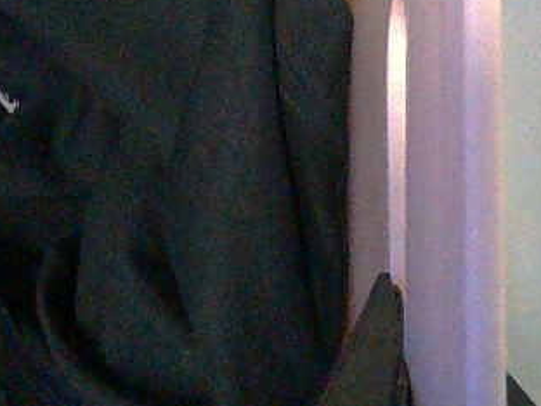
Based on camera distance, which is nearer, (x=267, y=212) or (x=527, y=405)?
(x=527, y=405)

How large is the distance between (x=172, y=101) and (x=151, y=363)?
72 millimetres

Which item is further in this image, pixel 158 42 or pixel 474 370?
pixel 158 42

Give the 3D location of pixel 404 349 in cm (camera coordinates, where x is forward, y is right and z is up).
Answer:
(8.6, 1.7, -1.8)

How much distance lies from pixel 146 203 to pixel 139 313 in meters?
0.030

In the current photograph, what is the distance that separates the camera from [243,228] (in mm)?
169

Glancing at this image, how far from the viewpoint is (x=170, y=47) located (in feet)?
0.653

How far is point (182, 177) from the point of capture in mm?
182

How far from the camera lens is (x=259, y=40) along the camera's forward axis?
0.175 meters

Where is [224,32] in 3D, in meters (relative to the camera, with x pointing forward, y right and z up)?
(0.177, -0.012, 0.044)

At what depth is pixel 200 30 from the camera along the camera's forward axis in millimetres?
194

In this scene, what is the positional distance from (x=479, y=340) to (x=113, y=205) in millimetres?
154

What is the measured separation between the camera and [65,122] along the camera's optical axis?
223mm

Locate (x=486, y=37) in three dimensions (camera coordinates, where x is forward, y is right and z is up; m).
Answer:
(0.062, 0.020, 0.015)

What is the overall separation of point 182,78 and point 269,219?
55 mm

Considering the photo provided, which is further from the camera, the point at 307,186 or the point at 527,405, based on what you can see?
the point at 307,186

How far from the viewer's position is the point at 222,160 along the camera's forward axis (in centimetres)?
17.1

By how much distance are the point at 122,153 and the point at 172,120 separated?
0.020 meters

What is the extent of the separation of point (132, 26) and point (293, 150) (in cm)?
6.6

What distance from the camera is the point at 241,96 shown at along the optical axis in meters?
0.172

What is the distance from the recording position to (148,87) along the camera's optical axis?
0.202 meters
